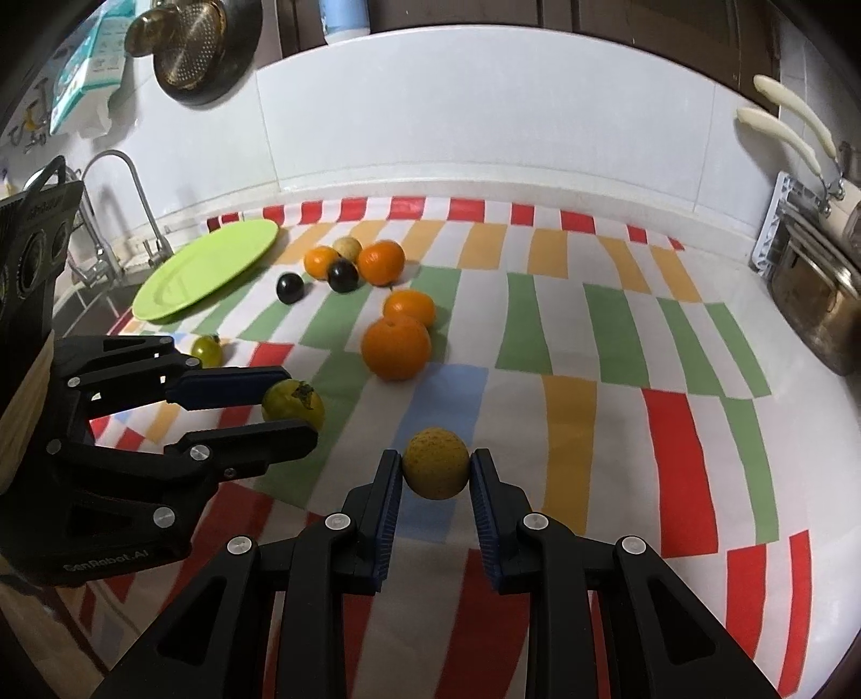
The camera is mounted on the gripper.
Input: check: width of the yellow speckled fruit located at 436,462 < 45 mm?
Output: Yes
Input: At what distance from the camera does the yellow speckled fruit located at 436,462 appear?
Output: 0.108 m
